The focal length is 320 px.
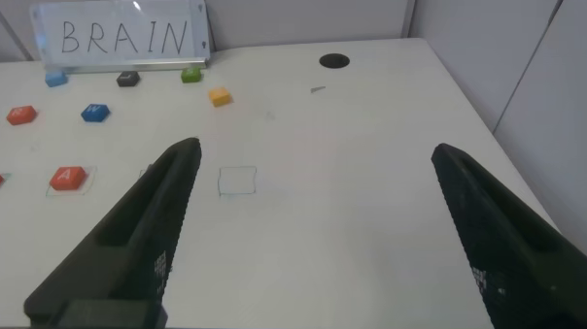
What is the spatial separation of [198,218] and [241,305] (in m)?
0.119

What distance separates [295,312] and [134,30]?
0.595 metres

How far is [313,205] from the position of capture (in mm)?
377

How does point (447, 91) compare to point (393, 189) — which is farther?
point (447, 91)

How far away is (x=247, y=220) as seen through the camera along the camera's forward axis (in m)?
0.367

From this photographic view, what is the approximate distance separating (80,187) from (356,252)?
366mm

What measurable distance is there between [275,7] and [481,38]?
0.371m

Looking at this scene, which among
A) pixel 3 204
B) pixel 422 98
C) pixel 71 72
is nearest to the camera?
pixel 3 204

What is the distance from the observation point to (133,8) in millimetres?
595

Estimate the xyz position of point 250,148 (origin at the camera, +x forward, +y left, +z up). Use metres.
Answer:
(0.452, 0.062, 0.022)

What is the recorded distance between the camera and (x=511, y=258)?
0.082 metres

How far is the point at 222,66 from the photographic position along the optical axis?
623 millimetres

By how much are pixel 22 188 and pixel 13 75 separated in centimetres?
38.4

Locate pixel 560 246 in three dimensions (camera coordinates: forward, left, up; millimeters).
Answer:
(80, -68, -21)

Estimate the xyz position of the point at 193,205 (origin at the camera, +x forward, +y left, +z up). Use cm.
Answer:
(38.7, 12.2, -5.0)

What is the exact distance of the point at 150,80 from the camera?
601 mm

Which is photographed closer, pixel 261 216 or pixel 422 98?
pixel 261 216

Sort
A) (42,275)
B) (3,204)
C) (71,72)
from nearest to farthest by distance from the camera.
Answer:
(42,275) < (3,204) < (71,72)

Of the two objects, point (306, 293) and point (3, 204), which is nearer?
point (306, 293)

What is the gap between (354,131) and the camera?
46.7 centimetres

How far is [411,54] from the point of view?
616 mm

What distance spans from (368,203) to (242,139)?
0.207 meters

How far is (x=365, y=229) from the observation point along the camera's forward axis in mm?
350
